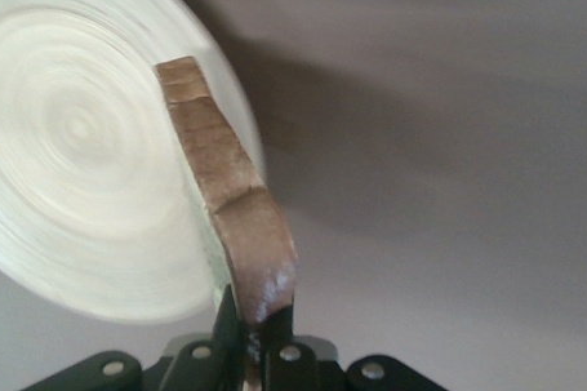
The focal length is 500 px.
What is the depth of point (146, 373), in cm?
11.8
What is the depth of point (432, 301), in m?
0.359
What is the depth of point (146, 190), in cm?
37.4
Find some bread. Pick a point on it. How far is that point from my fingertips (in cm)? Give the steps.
Where the fingertips would meet: pixel (262, 316), depth ≈ 16.4 cm
Bread: pixel (234, 210), depth ≈ 14.0 cm
Ahead = object depth - fingertip depth = 14.0 - 16.4 = -2.4 cm
Right of the fingertips ≈ -0.6 cm
Down from the fingertips ≈ -3.8 cm
Total distance = √(ahead² + right² + down²) = √((-2.4)² + (-0.6)² + (-3.8)²) = 4.5 cm
